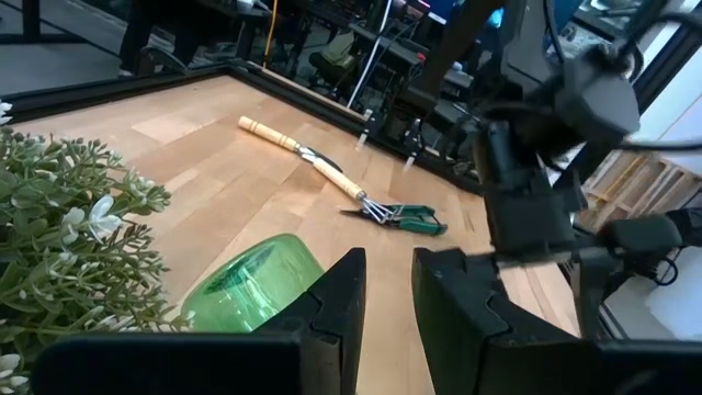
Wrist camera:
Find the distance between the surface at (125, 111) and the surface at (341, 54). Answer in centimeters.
310 cm
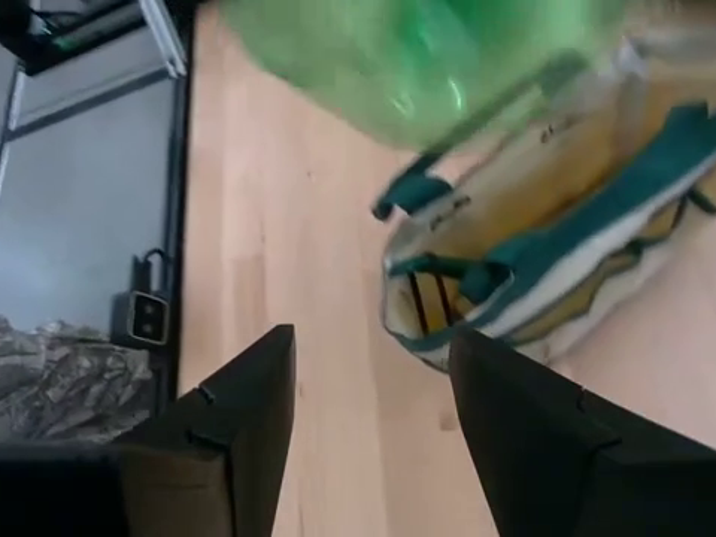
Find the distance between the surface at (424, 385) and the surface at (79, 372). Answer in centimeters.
62 cm
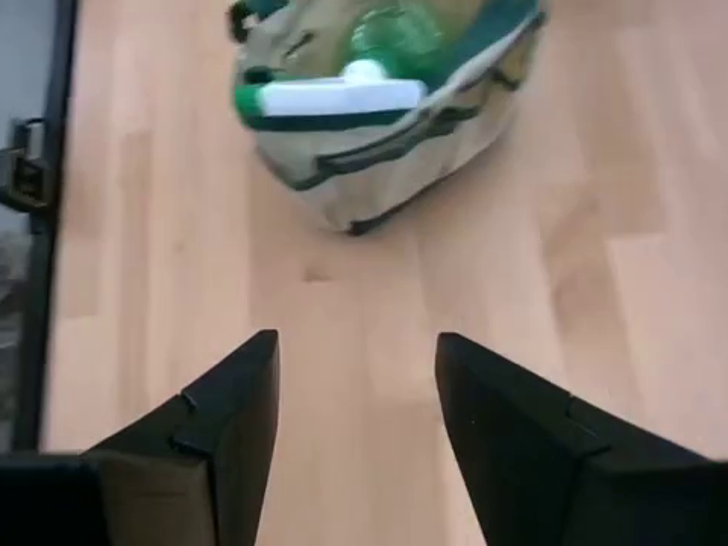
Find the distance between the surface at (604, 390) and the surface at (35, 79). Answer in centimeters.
60 cm
